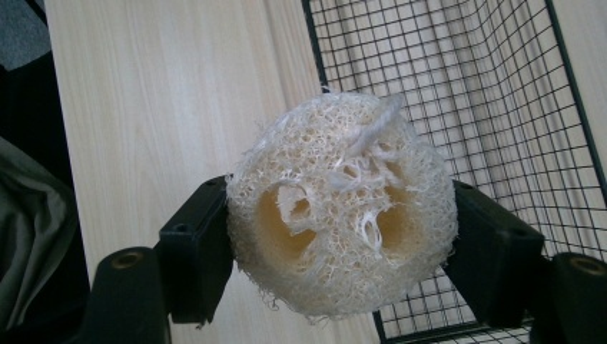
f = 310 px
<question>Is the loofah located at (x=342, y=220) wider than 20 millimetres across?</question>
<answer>Yes.</answer>
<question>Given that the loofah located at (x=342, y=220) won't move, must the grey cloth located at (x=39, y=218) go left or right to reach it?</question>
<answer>Right.</answer>
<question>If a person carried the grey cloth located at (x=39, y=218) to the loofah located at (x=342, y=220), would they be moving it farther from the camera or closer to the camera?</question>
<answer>Closer.</answer>
